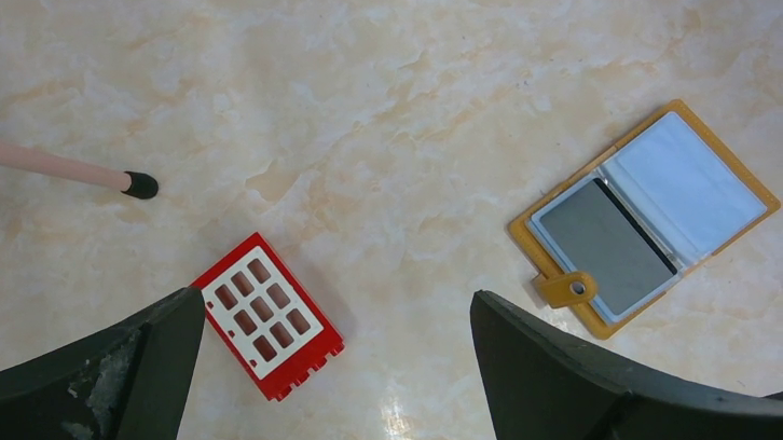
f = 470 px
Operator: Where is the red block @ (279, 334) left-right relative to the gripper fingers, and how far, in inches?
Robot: 1.4 inches to the left
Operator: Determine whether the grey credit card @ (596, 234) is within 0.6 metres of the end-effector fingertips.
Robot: Yes
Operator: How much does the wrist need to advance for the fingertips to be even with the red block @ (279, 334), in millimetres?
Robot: 72 millimetres
